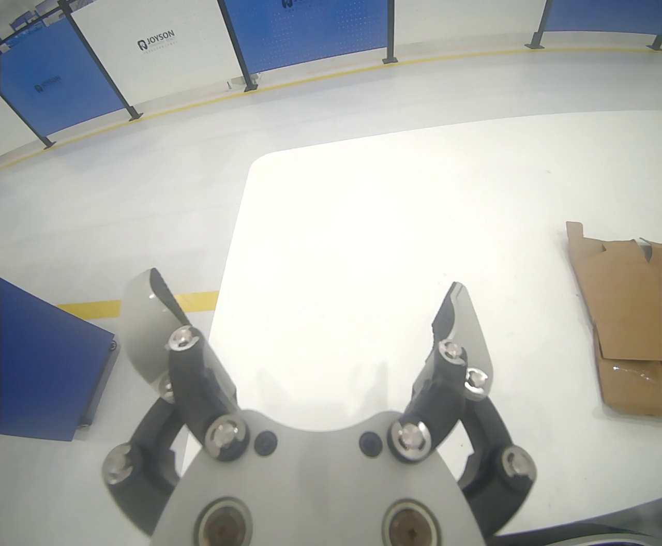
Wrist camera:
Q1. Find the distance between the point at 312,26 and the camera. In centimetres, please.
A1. Approximately 219.6 centimetres.

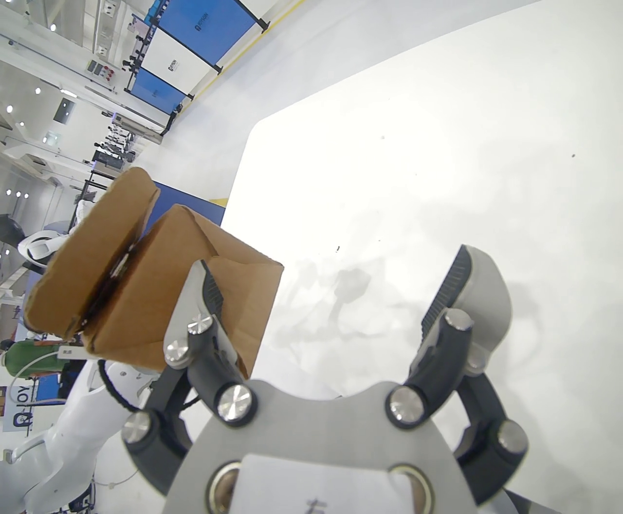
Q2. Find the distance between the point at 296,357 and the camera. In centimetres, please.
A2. Approximately 40.0 centimetres.

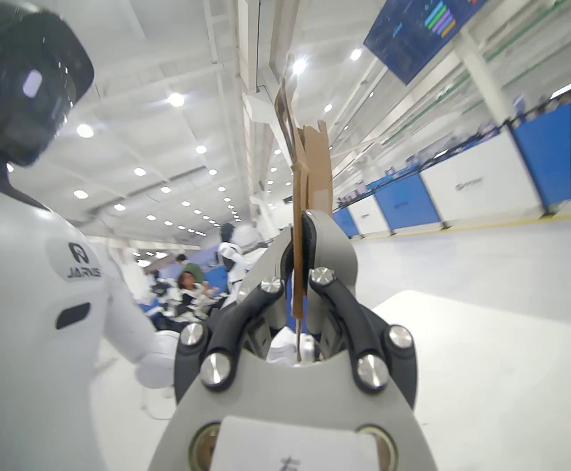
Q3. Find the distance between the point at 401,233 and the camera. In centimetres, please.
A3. Approximately 474.5 centimetres.

